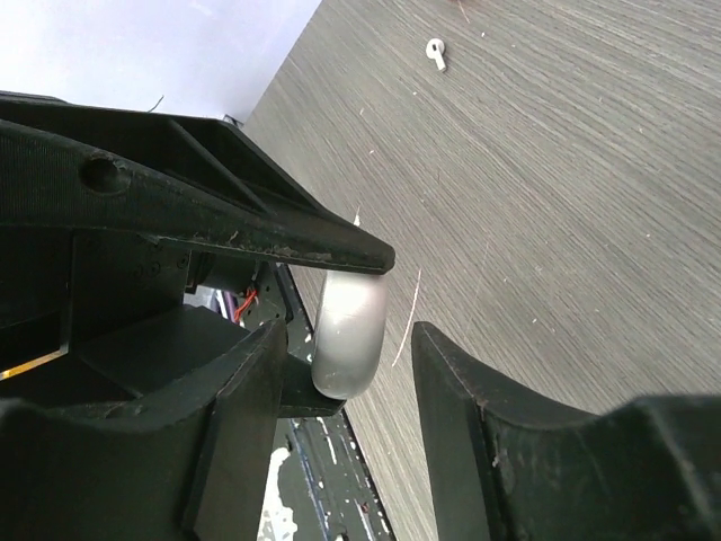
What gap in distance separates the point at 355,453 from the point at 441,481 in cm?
27.3

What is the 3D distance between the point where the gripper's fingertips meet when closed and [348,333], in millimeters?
23

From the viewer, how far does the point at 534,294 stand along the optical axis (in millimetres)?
279

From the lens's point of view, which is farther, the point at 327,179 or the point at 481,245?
the point at 327,179

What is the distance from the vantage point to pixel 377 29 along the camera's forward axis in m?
0.463

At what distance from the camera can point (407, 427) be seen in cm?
32.5

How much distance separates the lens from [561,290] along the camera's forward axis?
0.267 meters

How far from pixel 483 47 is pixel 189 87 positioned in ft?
1.517

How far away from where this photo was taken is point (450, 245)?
33.4 cm

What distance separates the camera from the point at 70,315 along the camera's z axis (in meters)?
0.134

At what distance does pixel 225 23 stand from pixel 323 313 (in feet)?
1.980

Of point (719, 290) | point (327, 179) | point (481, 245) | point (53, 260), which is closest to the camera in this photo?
point (53, 260)

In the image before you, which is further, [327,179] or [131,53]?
[131,53]

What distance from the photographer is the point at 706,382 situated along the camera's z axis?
209 millimetres

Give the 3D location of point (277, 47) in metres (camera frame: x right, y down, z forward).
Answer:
(-0.112, -0.331, 0.639)

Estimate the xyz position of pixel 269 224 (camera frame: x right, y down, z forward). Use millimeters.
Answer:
(-22, -13, 117)

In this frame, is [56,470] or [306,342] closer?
[56,470]

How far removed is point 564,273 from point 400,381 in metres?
0.143

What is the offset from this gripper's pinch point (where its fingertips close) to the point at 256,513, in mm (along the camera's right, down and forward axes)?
(-22, 40, -43)

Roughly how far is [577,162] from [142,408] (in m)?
0.285

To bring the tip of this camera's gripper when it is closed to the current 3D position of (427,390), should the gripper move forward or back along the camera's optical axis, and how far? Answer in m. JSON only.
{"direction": "back", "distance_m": 0.035}

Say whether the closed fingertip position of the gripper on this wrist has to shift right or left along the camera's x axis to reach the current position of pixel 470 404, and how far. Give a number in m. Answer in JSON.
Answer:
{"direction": "right", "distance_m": 0.022}

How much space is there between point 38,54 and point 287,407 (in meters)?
0.642

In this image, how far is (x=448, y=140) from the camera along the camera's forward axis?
35.8 cm

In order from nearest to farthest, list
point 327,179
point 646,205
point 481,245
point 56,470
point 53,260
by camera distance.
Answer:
point 56,470 < point 53,260 < point 646,205 < point 481,245 < point 327,179

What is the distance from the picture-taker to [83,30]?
546 millimetres

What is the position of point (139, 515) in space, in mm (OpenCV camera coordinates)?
(-27, 30, 56)
